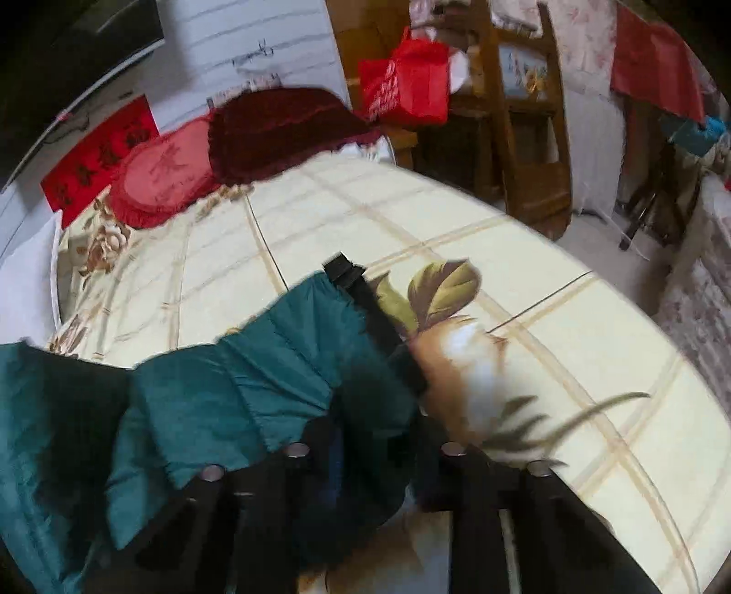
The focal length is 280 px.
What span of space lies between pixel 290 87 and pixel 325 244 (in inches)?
31.22

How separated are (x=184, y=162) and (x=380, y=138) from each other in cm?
54.2

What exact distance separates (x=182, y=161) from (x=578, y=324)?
2.928ft

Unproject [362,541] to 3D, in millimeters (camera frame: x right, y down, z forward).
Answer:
(-2, 101, 103)

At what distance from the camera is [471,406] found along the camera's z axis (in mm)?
140

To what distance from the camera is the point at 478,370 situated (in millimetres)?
152

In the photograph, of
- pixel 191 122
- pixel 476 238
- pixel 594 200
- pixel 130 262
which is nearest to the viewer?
pixel 476 238

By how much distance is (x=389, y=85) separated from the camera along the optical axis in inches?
23.34

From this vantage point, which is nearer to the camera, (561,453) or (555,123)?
(561,453)

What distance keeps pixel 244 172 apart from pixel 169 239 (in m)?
0.297

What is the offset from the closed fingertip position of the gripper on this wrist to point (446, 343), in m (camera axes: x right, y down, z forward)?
(0.047, -0.025, 0.039)

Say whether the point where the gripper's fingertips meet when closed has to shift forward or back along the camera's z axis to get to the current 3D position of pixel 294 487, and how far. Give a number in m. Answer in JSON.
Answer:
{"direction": "back", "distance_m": 0.065}

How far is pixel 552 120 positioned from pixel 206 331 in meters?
1.063

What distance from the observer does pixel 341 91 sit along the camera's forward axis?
28.50 inches

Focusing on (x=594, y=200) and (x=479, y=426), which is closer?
(x=479, y=426)

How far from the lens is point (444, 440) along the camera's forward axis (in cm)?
8.3

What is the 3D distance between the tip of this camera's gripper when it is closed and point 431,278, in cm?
11.4

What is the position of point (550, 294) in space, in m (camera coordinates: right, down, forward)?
(0.135, -0.022, 0.177)

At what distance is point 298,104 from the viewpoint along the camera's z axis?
63.8 centimetres

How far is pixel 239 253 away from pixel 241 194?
9.12 inches

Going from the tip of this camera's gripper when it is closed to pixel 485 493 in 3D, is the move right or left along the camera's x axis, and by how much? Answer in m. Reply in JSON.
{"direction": "right", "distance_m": 0.029}

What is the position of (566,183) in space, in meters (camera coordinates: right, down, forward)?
(0.688, -0.485, 0.706)

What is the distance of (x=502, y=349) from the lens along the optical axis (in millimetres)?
157

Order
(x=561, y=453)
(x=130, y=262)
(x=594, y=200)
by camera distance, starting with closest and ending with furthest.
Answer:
(x=561, y=453), (x=130, y=262), (x=594, y=200)

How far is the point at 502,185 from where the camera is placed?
709 mm

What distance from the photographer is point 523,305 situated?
0.175 m

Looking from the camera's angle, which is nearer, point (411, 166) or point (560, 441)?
point (560, 441)
